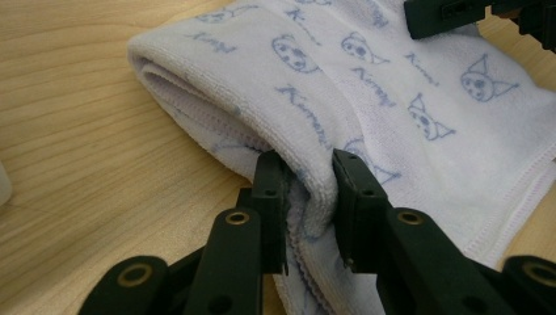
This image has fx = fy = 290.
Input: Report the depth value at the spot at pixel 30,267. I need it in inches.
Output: 3.7 inches
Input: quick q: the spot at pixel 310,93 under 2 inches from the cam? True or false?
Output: false
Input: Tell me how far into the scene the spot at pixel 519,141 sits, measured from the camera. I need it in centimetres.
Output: 15.7 centimetres
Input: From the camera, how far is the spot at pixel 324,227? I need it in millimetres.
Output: 90 millimetres
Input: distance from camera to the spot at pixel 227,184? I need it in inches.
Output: 4.9 inches
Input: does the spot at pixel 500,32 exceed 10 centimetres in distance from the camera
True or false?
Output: true
